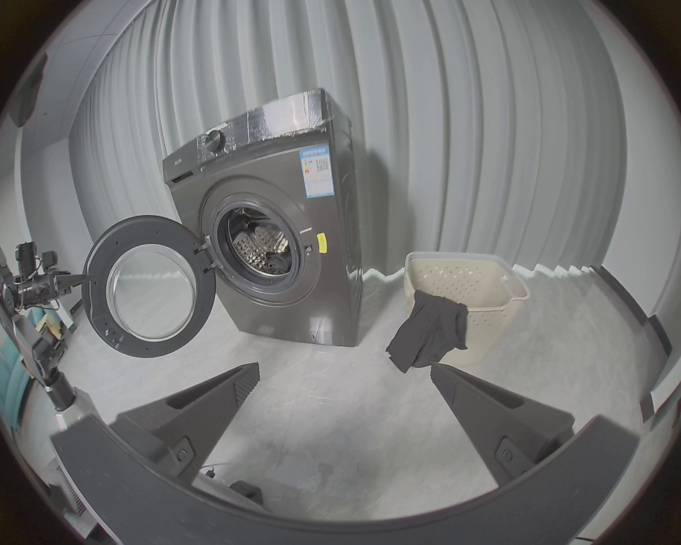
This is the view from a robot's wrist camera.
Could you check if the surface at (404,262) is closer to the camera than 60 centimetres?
No
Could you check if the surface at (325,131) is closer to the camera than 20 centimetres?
No
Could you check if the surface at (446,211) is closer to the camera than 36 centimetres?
No
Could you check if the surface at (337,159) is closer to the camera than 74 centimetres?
Yes
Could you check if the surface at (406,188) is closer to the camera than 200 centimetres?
Yes
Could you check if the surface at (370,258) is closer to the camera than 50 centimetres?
No
